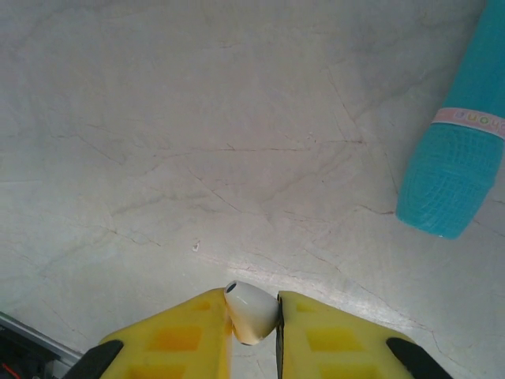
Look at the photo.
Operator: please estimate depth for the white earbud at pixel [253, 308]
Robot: Around 78 mm
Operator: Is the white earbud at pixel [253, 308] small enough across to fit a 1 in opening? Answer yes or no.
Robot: Yes
